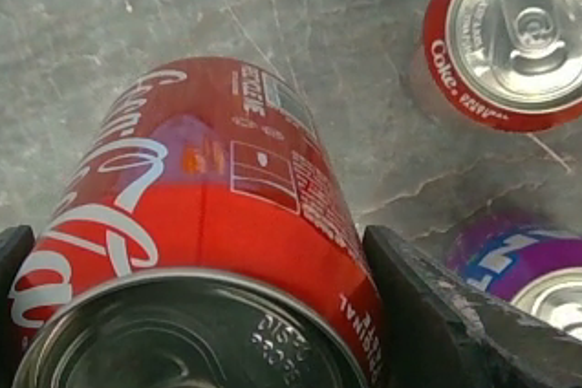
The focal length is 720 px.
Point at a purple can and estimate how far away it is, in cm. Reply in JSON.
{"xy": [560, 279], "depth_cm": 22.3}
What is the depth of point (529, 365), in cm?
7.8
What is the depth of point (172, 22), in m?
0.365
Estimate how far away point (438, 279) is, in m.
0.112
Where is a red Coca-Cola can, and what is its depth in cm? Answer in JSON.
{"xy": [194, 334], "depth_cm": 10.4}
